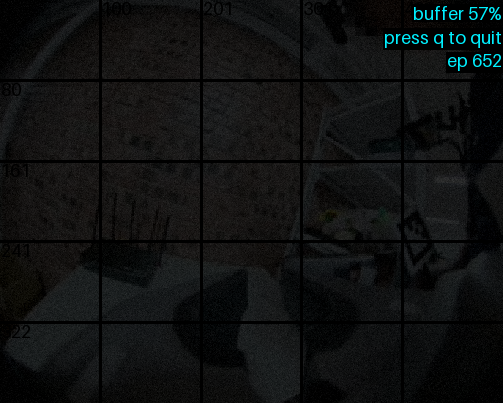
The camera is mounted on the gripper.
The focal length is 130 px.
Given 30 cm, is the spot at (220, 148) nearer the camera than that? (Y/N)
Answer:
N.
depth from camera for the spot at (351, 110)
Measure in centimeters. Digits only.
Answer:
57.4
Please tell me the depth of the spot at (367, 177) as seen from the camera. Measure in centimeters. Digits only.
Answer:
53.9
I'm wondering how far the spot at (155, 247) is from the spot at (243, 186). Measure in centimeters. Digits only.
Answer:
50.9
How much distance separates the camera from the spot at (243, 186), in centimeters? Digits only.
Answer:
63.8
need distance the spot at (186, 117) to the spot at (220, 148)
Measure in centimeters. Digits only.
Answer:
21.9
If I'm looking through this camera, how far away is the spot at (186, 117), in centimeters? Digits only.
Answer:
50.4
